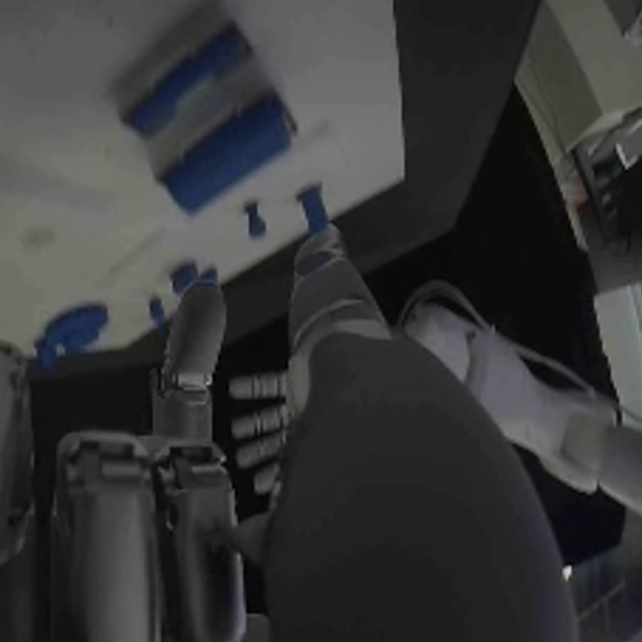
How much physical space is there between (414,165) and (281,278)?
0.745ft

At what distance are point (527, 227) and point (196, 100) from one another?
1.433 metres

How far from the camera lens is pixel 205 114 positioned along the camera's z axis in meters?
0.157

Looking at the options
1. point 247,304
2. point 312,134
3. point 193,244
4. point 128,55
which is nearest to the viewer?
point 128,55

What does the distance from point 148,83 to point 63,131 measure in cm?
3.9

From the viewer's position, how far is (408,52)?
20.6 cm

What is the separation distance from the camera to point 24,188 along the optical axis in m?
0.131

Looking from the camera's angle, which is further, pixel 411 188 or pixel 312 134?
pixel 411 188

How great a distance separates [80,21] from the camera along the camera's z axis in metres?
0.097

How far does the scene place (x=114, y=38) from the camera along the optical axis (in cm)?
11.1

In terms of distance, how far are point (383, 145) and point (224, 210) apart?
0.133 m

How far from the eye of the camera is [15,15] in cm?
7.9

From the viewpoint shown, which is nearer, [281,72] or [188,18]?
[188,18]

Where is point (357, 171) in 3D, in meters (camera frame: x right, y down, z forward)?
(0.033, -0.100, 0.317)

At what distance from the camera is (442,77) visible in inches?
9.66

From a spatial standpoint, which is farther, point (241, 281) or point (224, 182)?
point (241, 281)

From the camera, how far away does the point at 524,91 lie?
1432 millimetres

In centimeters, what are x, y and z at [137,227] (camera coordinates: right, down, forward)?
(-11.6, -5.2, 22.7)

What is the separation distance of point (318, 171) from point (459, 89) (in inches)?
4.70

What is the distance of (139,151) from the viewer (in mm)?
171

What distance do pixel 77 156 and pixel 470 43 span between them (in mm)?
235

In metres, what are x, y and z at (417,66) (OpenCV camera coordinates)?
(0.063, -0.127, 0.223)

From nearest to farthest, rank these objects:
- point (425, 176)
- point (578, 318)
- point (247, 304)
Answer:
point (425, 176)
point (247, 304)
point (578, 318)
